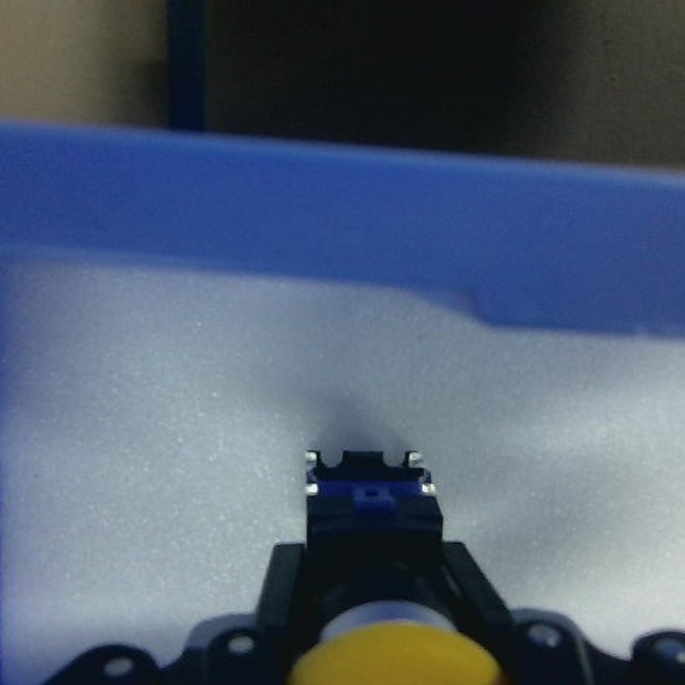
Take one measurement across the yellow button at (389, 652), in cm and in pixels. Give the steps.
Actual size ≈ 2.9 cm
Endpoints: (308, 652), (487, 652)
Size in pixels = 487 - 308 = 179 px
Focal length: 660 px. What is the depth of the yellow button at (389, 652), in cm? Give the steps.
Depth = focal length * actual size / size in pixels = 660 * 2.9 / 179 = 10.7 cm
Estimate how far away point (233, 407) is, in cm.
17.4
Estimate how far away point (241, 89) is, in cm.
18.9
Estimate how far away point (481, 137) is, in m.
0.19
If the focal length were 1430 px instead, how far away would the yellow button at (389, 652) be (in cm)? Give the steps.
Depth = focal length * actual size / size in pixels = 1430 * 2.9 / 179 = 23.2 cm
